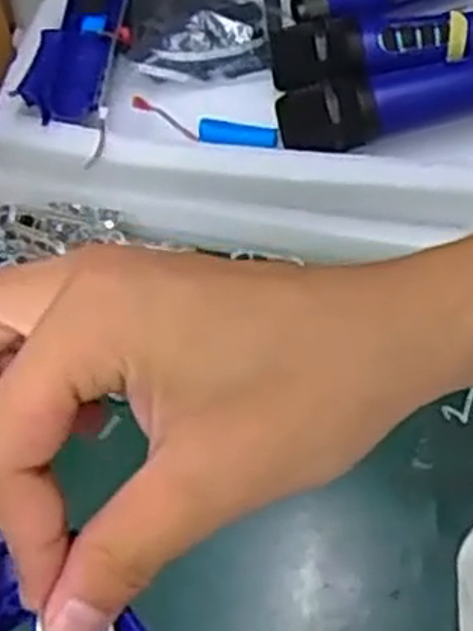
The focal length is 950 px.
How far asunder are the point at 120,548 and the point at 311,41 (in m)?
0.43

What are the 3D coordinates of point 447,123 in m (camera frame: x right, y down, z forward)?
(0.133, -0.121, 0.582)

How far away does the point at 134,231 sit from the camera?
0.64 m

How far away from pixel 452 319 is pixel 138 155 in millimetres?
382

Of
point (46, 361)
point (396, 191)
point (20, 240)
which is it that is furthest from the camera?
point (20, 240)

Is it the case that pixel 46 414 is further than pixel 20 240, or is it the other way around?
pixel 20 240

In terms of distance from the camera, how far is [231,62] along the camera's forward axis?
24.68 inches

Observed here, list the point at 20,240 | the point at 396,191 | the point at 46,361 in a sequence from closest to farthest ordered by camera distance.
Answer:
the point at 46,361
the point at 396,191
the point at 20,240

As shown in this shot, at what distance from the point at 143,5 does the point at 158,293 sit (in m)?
0.49

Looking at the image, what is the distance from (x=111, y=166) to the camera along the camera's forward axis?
0.59 meters

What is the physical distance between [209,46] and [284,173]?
0.385 feet

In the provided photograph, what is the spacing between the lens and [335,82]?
1.890 ft

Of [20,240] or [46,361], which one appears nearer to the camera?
[46,361]

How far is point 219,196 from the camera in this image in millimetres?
603

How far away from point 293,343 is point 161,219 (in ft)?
1.36

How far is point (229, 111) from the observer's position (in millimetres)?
633

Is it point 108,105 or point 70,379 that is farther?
point 108,105

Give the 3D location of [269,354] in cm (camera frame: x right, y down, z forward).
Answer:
(0.8, 0.9, 22.3)

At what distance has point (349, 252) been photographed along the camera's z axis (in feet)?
2.01

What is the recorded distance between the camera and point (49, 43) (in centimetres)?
62.6

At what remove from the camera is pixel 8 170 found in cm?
63.5

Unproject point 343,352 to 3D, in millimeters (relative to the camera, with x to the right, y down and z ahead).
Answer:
(26, 9, 228)

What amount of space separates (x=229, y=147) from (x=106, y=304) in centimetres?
37.4
